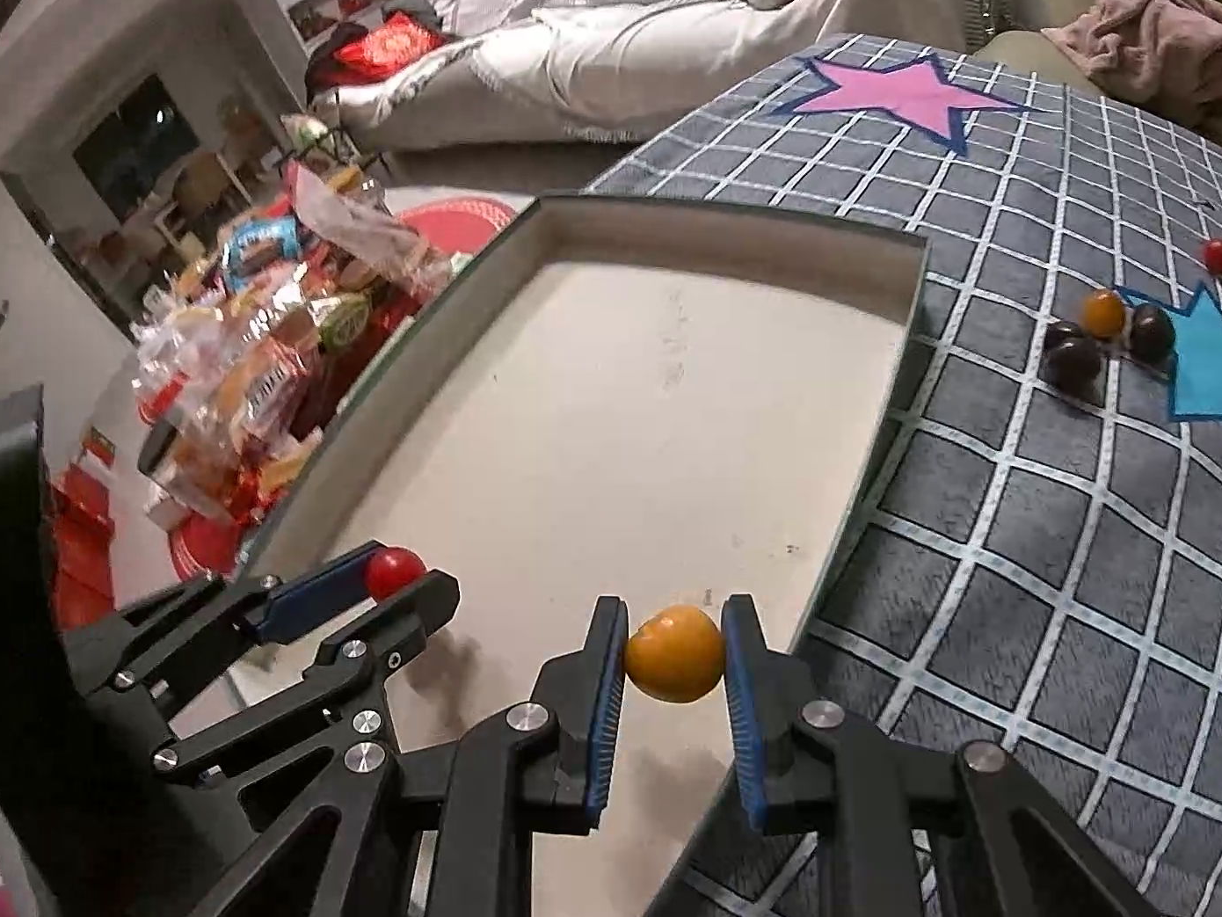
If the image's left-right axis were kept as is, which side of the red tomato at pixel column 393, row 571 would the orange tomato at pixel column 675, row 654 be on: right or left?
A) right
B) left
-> A)
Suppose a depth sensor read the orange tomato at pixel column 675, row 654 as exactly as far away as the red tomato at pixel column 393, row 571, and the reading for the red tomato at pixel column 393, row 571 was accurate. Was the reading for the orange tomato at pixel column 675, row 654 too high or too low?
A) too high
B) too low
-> A)
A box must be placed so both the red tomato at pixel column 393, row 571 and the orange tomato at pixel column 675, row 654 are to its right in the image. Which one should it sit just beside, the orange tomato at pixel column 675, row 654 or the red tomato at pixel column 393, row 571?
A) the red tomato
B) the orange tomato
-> A)
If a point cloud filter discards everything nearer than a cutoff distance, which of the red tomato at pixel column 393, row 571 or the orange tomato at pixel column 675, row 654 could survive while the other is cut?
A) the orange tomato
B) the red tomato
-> B)
